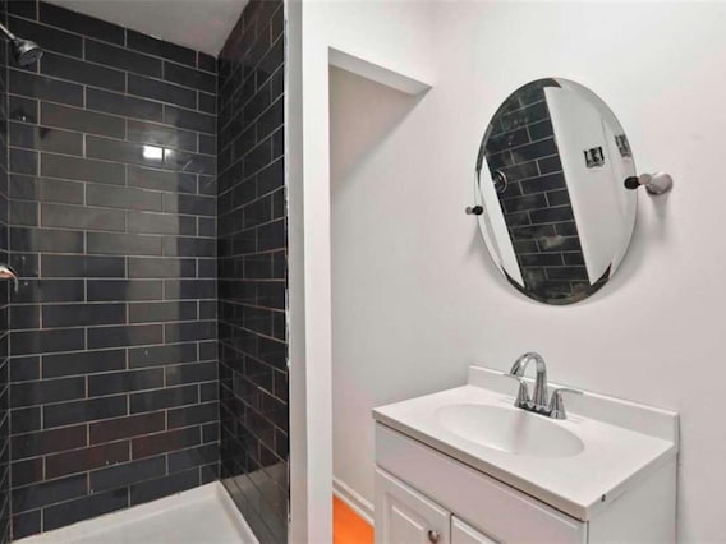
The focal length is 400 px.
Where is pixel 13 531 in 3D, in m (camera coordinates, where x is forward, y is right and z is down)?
(1.75, -1.56, 1.16)

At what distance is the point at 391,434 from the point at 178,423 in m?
1.48

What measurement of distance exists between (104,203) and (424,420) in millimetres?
1850

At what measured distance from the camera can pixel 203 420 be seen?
7.29ft

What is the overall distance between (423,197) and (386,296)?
0.53 meters

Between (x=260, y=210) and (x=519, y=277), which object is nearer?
(x=519, y=277)

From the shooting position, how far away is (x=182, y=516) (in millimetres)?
2031

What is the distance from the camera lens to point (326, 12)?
1.46 metres

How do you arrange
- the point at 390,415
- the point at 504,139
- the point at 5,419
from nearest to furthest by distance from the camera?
the point at 390,415 < the point at 504,139 < the point at 5,419

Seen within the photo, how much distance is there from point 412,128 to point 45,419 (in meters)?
2.18

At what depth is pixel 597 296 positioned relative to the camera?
1211 millimetres

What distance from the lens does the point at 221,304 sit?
7.29 feet

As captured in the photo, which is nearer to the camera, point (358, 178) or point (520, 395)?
point (520, 395)

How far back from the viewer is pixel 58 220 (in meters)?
1.87

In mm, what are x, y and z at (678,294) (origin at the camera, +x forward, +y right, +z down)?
(1048, 810, 57)

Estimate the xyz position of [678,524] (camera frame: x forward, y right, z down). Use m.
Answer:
(1.05, 0.81, 0.65)

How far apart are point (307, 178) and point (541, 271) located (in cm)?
86

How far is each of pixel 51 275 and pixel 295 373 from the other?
52.6 inches

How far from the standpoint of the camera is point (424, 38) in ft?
5.73

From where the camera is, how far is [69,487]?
1883 mm

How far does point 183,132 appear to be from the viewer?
7.15 feet

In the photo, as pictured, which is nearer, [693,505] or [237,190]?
[693,505]

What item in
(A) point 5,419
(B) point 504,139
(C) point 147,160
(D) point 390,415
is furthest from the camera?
(C) point 147,160
